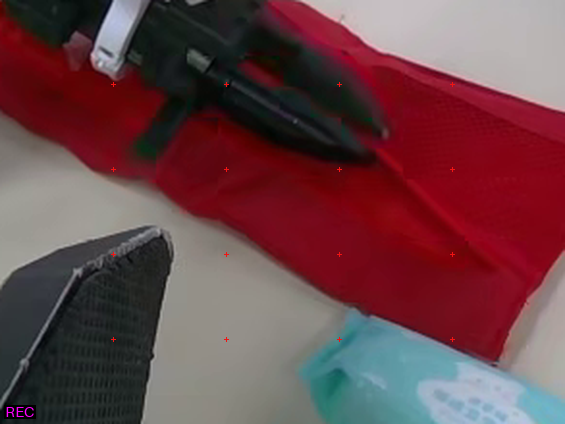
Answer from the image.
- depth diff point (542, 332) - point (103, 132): -3 in.
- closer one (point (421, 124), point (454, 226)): Point (454, 226).
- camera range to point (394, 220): 12 in.
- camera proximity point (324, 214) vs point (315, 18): Point (324, 214).
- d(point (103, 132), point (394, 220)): 5 in.
